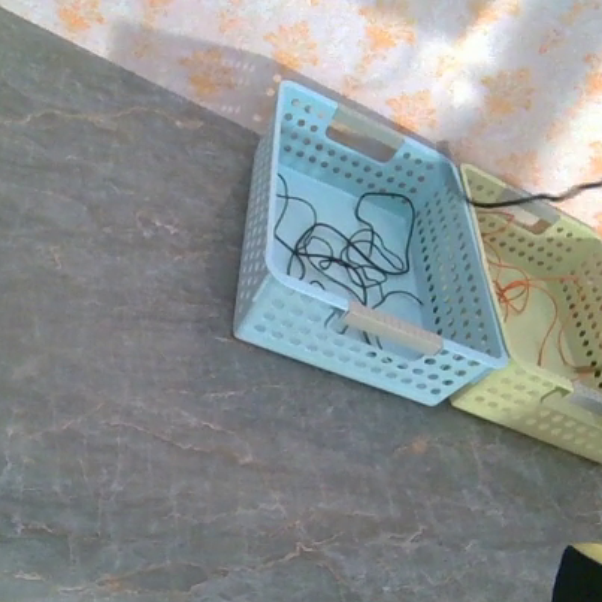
the blue basket @ column 420, row 347 z-depth - 0.427 m
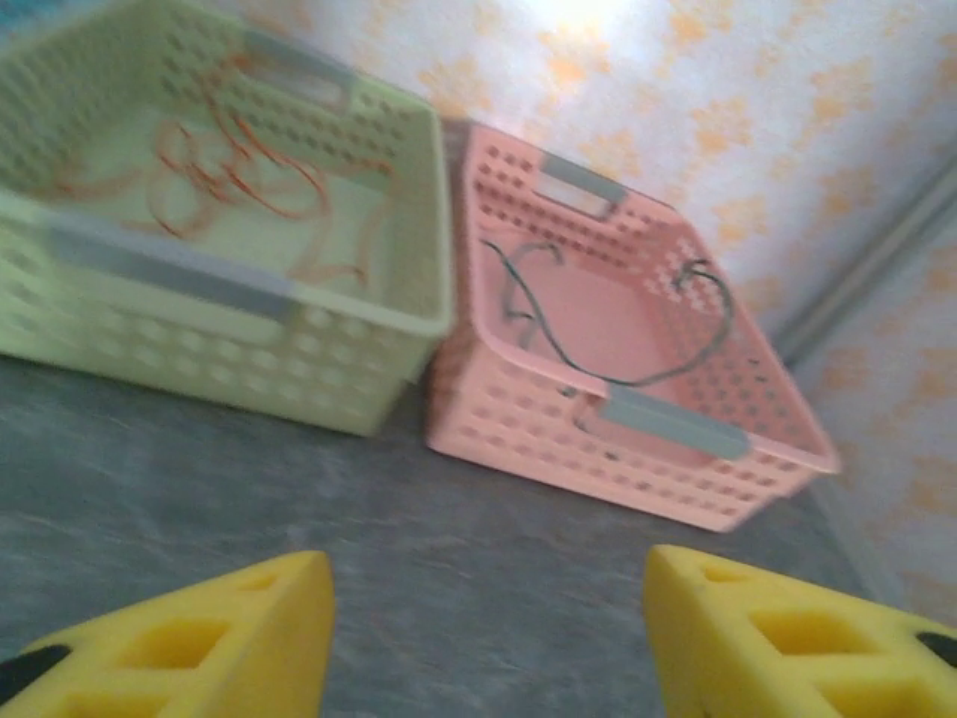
the green basket @ column 204, row 317 z-depth - 0.225 m
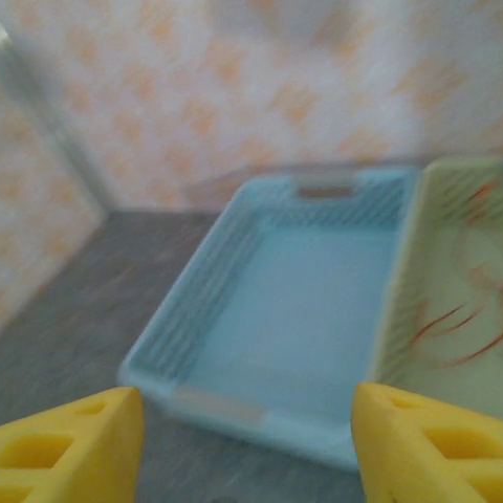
the pale blue perforated plastic basket @ column 255, row 350 z-depth - 0.421 m
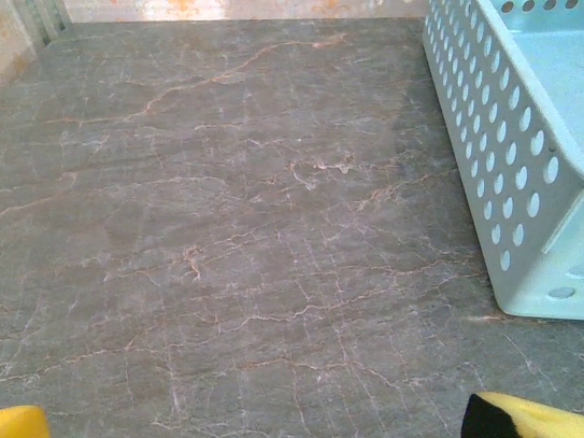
the blue basket @ column 513, row 65 z-depth - 0.157 m
